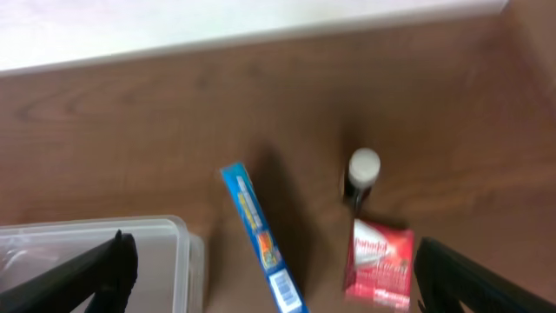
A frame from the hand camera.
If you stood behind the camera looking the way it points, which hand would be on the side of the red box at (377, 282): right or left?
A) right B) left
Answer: A
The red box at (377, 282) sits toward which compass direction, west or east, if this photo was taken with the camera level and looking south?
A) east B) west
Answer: B
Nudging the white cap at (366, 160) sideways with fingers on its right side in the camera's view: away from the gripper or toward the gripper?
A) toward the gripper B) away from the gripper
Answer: A
